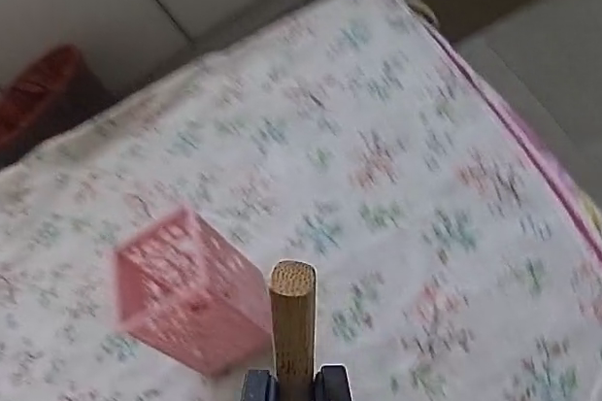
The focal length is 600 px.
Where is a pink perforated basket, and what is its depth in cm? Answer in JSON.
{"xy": [188, 304], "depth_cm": 36.8}
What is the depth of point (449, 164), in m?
0.439
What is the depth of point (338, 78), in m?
0.551
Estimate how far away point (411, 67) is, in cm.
51.2
